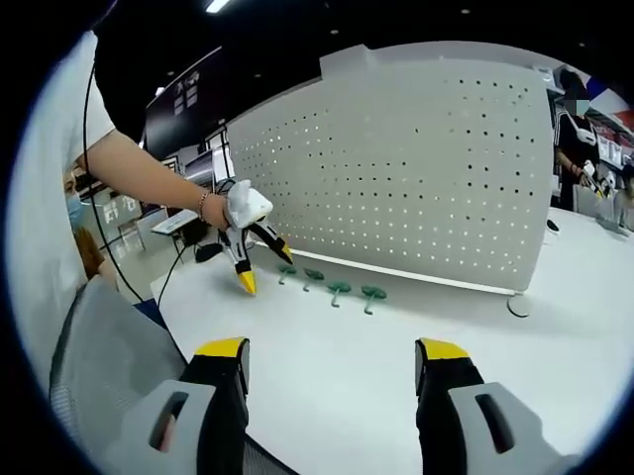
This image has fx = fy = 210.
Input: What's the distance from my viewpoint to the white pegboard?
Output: 26.8 cm
